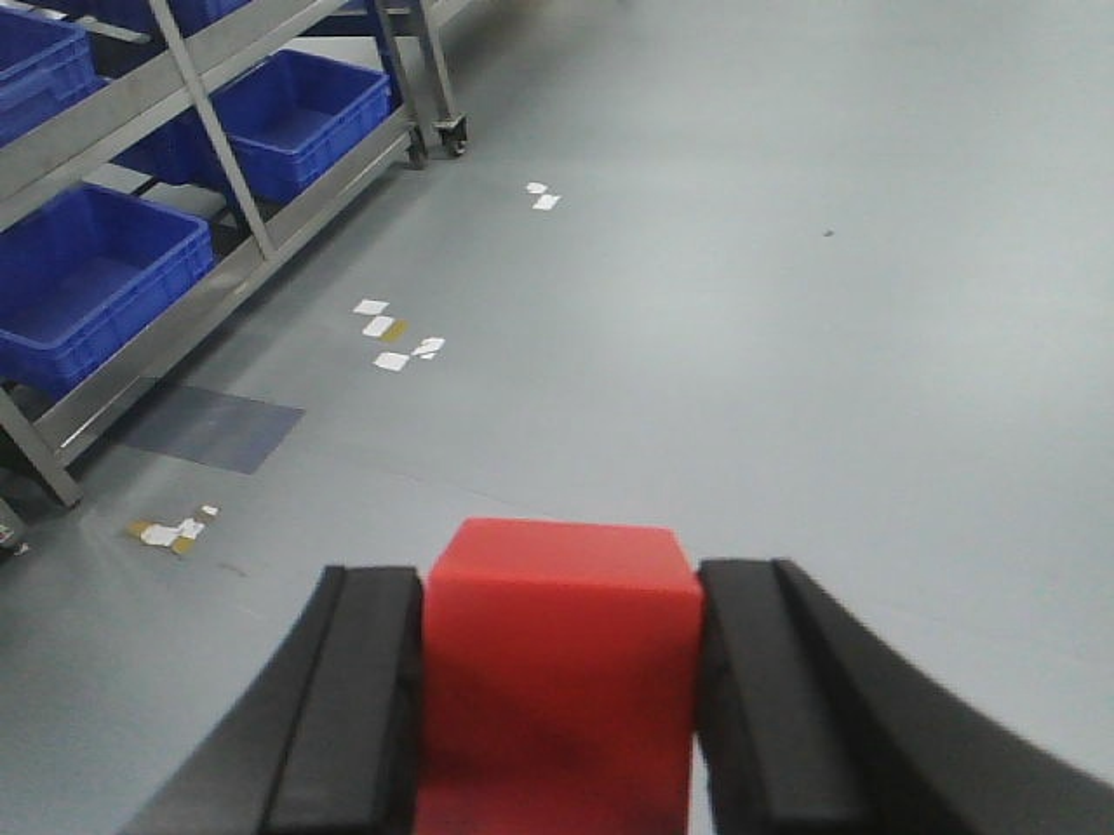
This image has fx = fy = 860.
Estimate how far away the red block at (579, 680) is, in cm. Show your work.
Actual span ≈ 3.3 cm
Edges: (423, 675), (695, 684)
Span in the image = √((695 − 423)² + (684 − 675)²) = 272 px
Depth = focal length × actual span / span in the image = 860 × 3.3 / 272 = 10.4 cm
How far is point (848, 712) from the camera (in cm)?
8.5
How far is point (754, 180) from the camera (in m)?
1.95
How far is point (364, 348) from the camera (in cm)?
174.5
